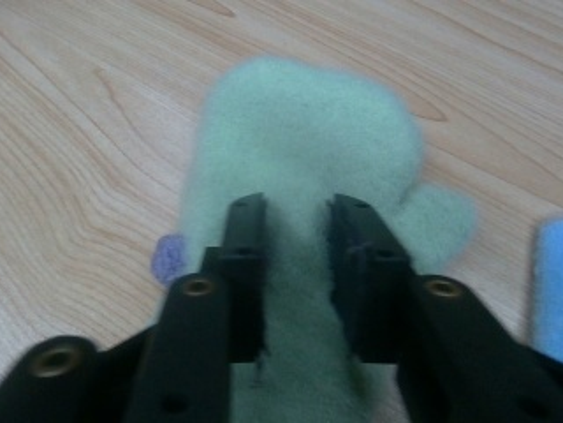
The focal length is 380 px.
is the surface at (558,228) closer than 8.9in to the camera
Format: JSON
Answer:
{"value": true}
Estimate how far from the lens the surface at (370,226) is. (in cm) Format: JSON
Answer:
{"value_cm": 7.9}
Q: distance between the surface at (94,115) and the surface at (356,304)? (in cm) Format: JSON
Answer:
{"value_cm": 12.0}
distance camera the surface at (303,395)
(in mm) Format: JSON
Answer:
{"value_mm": 77}
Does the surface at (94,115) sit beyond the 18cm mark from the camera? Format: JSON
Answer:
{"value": false}
